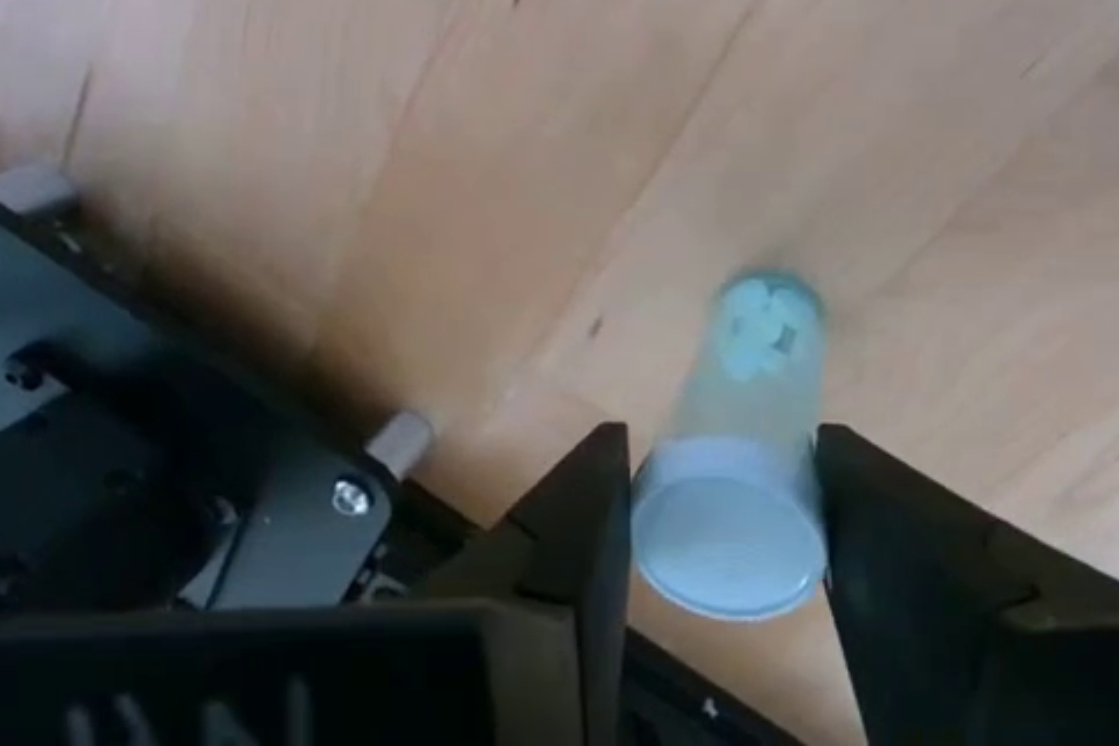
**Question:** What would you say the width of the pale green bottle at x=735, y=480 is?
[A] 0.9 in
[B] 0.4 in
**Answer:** A

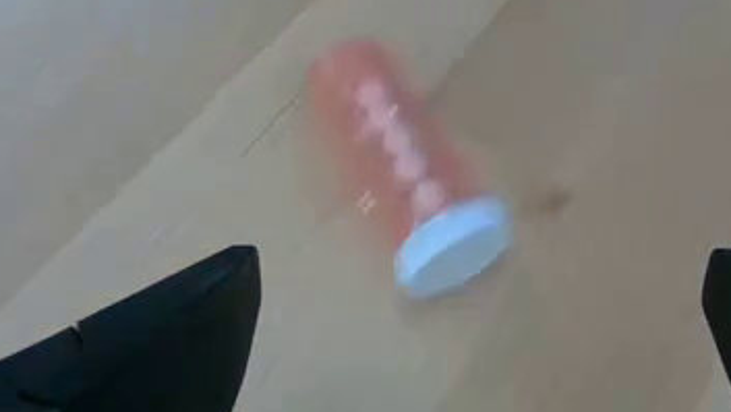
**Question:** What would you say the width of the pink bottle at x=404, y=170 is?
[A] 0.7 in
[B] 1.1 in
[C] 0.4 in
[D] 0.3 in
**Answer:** B

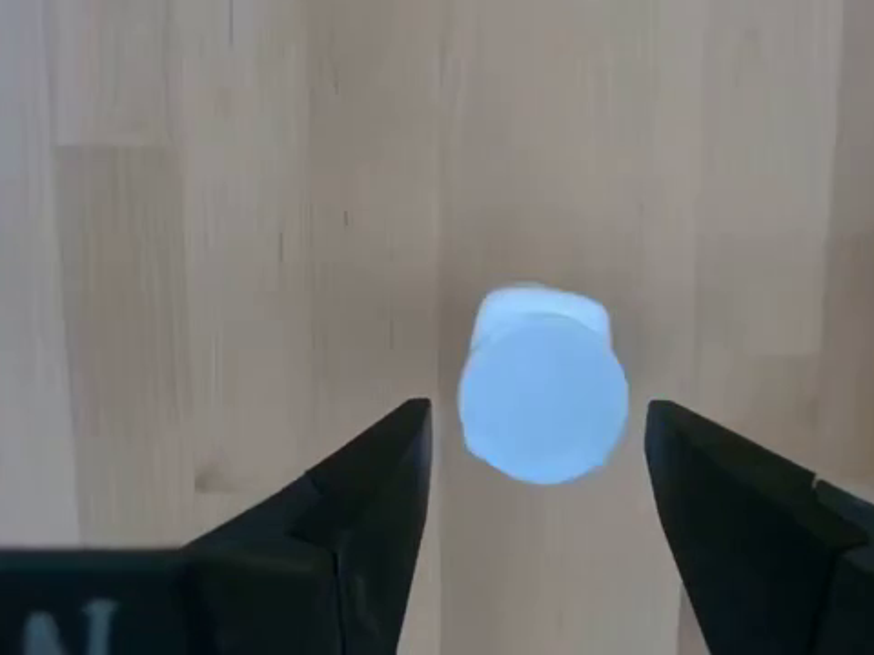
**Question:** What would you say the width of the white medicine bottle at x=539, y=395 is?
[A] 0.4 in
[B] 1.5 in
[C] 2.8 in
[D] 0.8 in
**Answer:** B

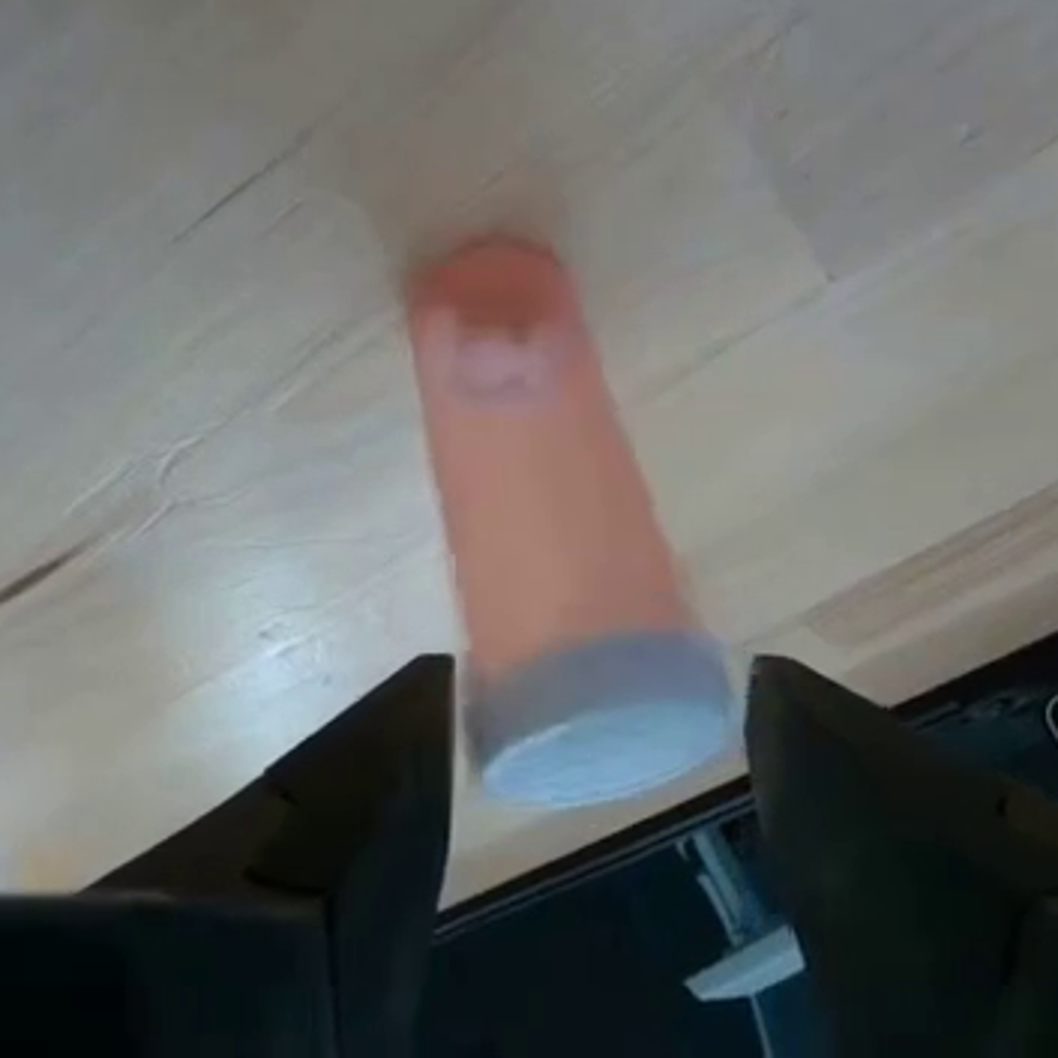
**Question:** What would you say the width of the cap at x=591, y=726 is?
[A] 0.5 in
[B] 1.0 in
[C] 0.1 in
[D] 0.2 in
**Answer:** B

